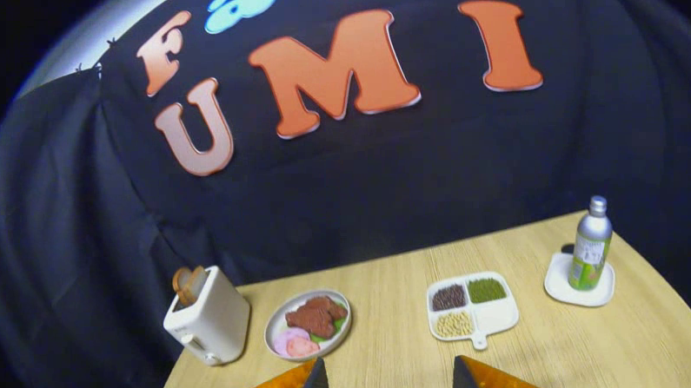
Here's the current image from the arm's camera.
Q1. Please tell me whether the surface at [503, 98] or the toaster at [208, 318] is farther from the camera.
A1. The surface at [503, 98]

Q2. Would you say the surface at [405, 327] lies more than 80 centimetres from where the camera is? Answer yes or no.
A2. No

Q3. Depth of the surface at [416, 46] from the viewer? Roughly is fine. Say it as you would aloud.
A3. Fifty-four centimetres

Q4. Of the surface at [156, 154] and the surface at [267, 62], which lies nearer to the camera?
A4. The surface at [267, 62]

